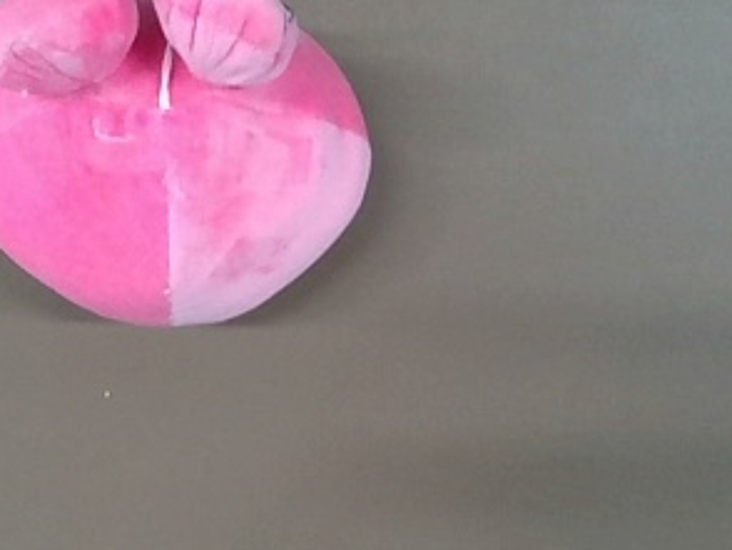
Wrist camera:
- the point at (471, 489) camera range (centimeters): 56.3
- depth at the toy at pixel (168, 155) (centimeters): 37.1
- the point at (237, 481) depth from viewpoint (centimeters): 54.6
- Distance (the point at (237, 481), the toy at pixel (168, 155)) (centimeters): 24.1
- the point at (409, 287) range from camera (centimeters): 53.8
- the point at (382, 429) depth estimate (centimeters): 55.0
